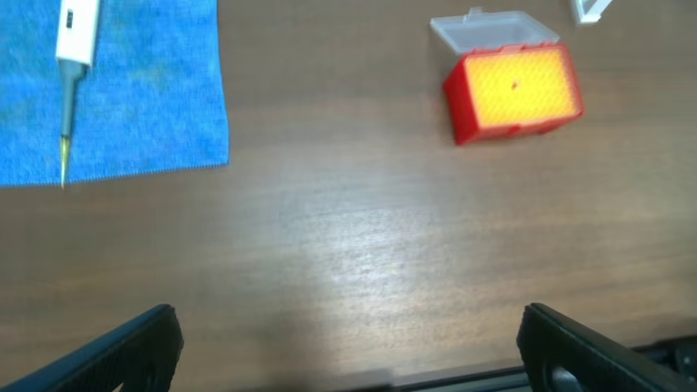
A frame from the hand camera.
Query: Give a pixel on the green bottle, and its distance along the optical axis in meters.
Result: I can't tell, because I don't see any green bottle.
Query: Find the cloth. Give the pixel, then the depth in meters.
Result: (153, 98), 0.388 m
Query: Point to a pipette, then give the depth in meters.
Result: (76, 33), 0.372 m
